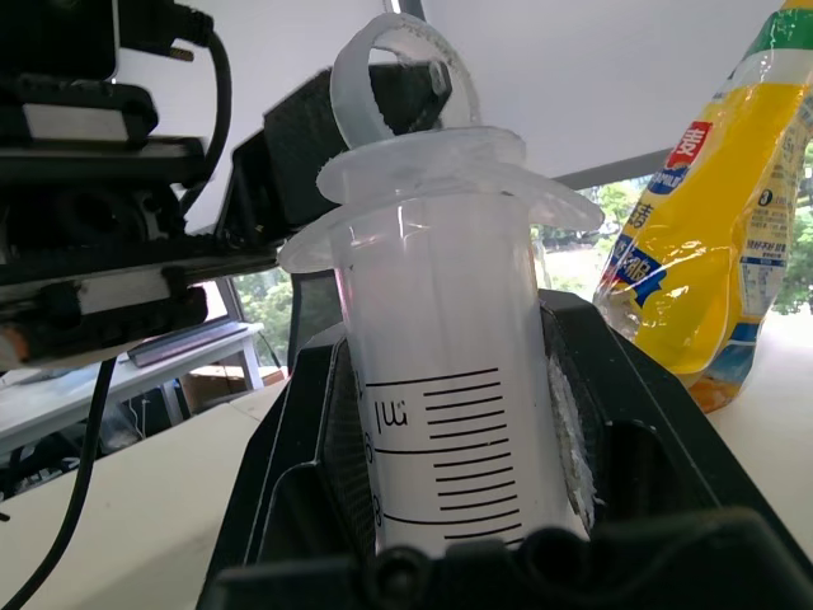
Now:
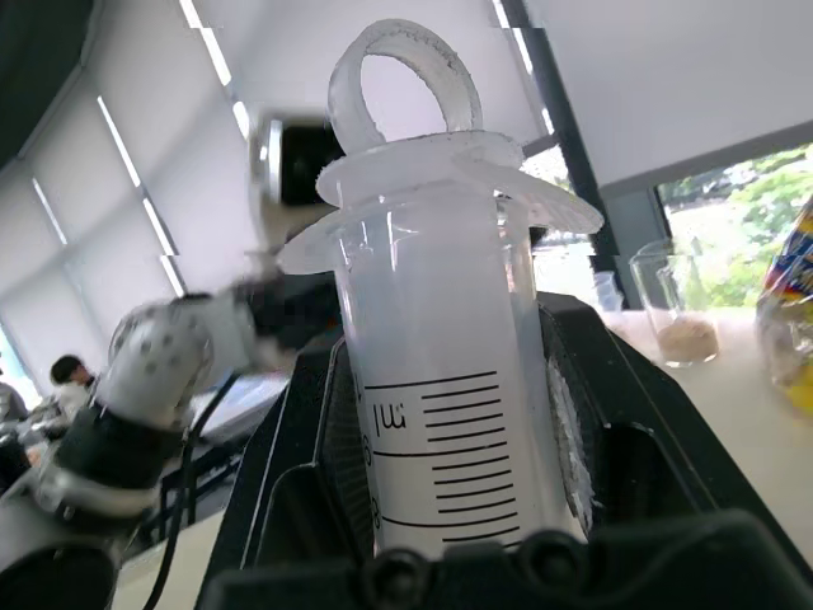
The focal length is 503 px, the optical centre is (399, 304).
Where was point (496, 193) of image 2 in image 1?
moved
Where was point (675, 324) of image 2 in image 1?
hidden
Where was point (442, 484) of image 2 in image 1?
moved
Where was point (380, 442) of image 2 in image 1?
moved
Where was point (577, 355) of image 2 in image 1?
on the gripper
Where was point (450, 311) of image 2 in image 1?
moved
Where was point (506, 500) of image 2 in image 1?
moved
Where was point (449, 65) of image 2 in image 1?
moved
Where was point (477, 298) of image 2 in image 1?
moved
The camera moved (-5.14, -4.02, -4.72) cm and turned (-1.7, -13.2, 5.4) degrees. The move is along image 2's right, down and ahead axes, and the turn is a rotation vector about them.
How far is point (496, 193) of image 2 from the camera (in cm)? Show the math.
Same point in image 1: it moved, so can't triangulate
Depth ≈ 8.1 cm
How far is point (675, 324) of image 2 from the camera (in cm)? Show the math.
Same point in image 1: hidden, so can't triangulate
Depth ≈ 47.5 cm
